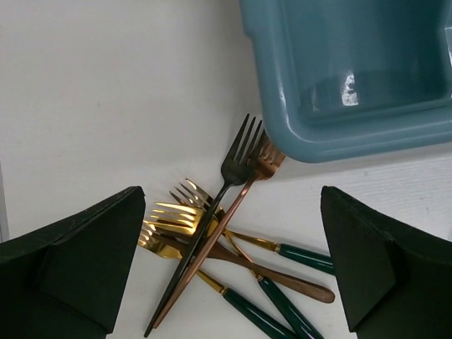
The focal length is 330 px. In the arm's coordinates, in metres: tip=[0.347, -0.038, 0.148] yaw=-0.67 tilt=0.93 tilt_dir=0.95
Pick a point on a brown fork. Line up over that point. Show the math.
Brown fork: at (269, 159)
Where the gripper would land: (247, 181)
Offset right in the image: about 0.019 m
Offset up in the image: about 0.020 m
Image right, in the arm's axes = (cos(yaw), sin(yaw)) = (cos(-0.67), sin(-0.67)) = (0.784, -0.621)
Image up, in the arm's axes = (-sin(yaw), cos(yaw)) = (0.621, 0.784)
Move = offset right * image right + offset up * image up = 0.019 * (0.784, -0.621) + 0.020 * (0.621, 0.784) = (0.027, 0.004) m
Target = tip + move = (0.347, -0.038) + (0.027, 0.004) = (0.374, -0.034) m
Distance to move = sqrt(0.027^2 + 0.004^2) = 0.027 m
Lined up before the move (within 0.02 m)? 0.027 >= 0.02, so no
